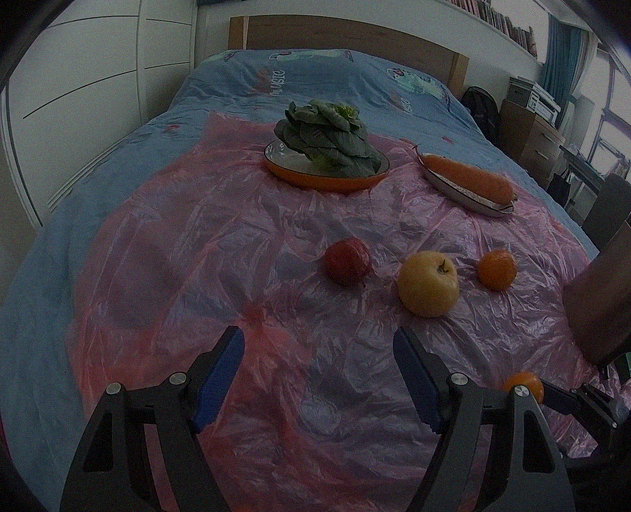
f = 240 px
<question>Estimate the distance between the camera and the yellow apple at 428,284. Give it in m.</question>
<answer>0.158</answer>
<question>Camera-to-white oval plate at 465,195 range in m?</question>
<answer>0.282</answer>
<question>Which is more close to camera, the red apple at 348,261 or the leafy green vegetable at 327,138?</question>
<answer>red apple</answer>
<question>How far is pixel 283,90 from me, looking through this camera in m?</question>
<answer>0.718</answer>
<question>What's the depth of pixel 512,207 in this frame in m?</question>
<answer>0.306</answer>
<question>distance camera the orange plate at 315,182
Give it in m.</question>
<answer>0.255</answer>
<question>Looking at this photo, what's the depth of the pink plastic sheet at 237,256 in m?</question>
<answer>0.171</answer>
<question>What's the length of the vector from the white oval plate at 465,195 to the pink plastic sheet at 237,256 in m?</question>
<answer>0.303</answer>
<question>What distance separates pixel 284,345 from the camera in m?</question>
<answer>0.139</answer>
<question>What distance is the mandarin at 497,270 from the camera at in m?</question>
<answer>0.186</answer>
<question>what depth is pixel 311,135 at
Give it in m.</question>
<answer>0.254</answer>
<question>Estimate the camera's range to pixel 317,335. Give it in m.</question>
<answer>0.149</answer>
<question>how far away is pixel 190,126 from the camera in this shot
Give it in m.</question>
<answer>0.420</answer>
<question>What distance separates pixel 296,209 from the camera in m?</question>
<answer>0.222</answer>
